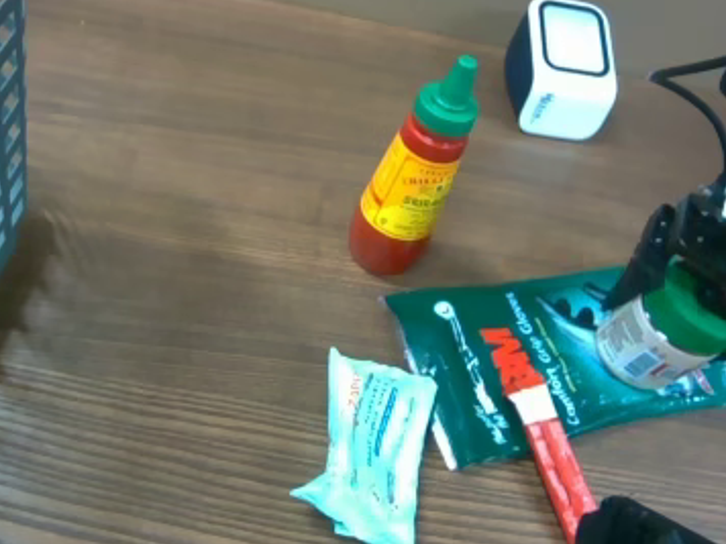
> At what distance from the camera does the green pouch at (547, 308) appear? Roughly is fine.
The camera is 52cm from the green pouch at (547, 308).
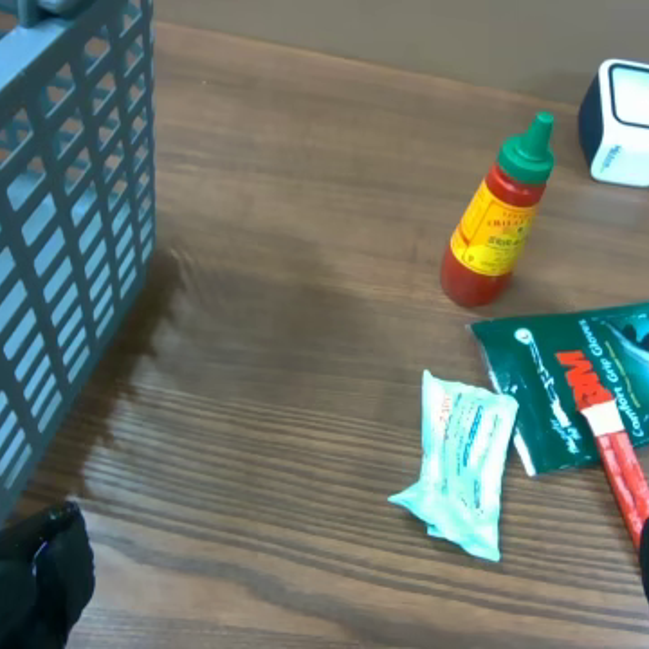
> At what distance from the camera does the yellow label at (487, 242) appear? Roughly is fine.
The camera is 47cm from the yellow label at (487, 242).
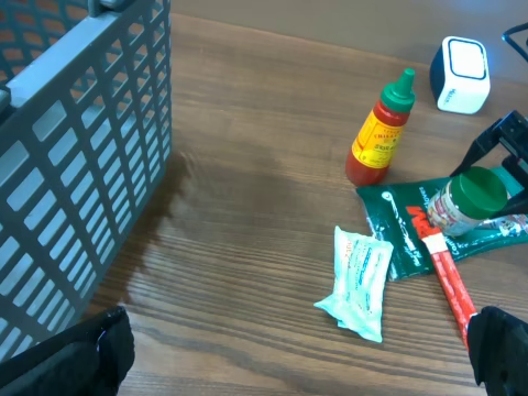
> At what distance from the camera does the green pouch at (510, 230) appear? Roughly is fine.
The camera is 51cm from the green pouch at (510, 230).
